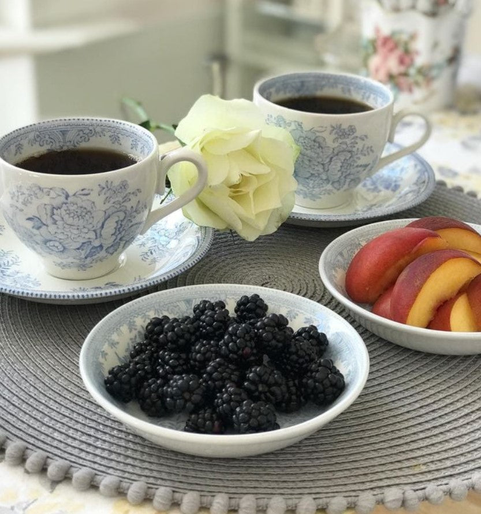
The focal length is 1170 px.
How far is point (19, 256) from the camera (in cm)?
68.9
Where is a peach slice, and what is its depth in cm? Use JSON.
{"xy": [387, 260], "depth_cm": 63.5}
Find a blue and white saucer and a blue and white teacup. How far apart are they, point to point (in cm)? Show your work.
Blue and white saucer: pixel (376, 195), depth ≈ 79.6 cm
Blue and white teacup: pixel (335, 134), depth ≈ 73.0 cm
Difference in the image plane ≈ 4.8 cm
Depth difference = 79.6 − 73.0 = 6.6 cm
Total distance = √(difference in the image plane² + depth difference²) = √(4.8² + 6.6²) = 8.2 cm
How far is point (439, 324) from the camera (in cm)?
61.0
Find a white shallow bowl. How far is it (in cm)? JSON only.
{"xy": [179, 305], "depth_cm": 61.5}
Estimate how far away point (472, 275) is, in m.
0.619
